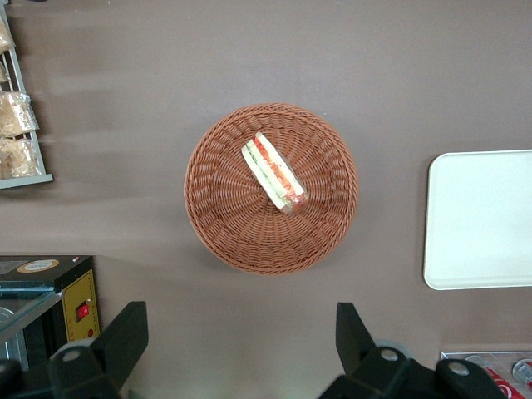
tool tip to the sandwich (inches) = 13.6
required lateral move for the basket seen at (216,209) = left
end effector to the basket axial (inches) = 16.9
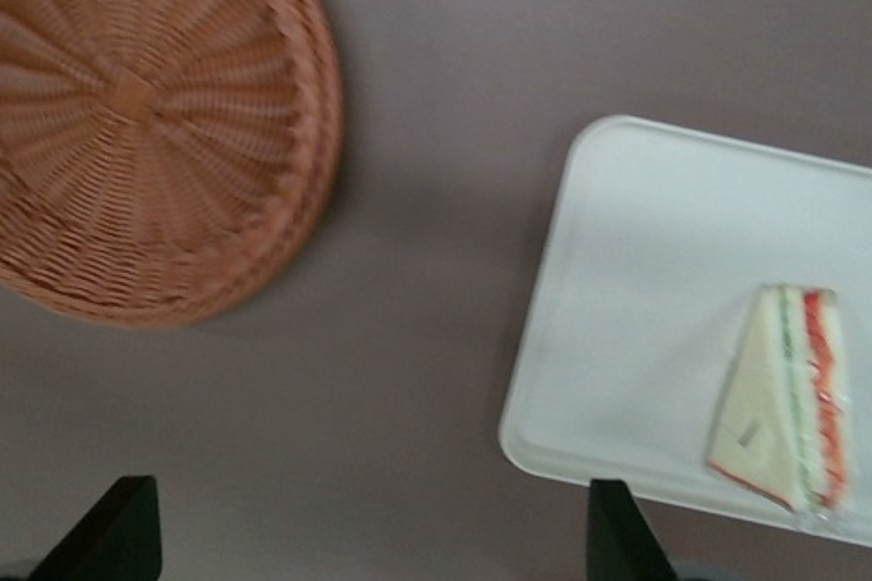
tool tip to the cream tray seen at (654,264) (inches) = 14.7
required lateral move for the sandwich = right
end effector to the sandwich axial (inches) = 10.9
